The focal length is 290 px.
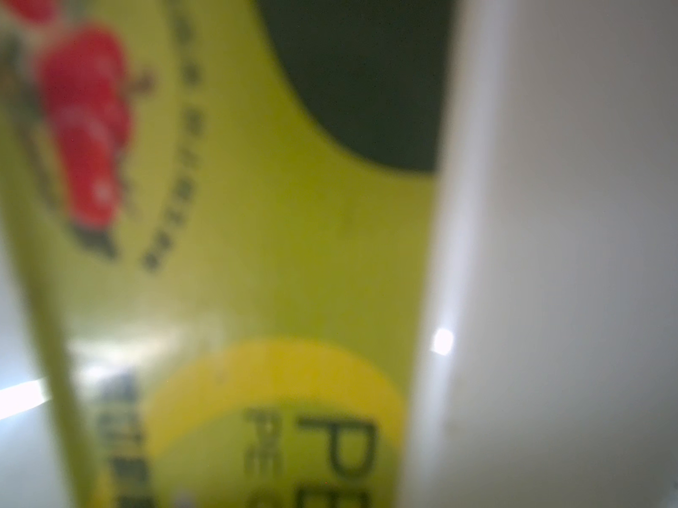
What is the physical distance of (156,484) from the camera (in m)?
0.061

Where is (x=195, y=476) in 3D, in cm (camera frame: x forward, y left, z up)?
(5.8, 3.1, -4.4)

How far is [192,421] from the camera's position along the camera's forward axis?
0.059 metres

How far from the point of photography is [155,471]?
6.2cm

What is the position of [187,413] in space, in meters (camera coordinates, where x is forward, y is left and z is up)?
(0.059, 0.033, -0.032)

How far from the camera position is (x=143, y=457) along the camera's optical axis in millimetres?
59

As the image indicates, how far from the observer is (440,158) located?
42mm

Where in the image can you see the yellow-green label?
(263, 263)

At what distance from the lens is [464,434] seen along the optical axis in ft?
0.252

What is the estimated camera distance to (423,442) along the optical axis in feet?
0.215

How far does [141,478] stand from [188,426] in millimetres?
17

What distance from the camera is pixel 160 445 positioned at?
0.197 feet
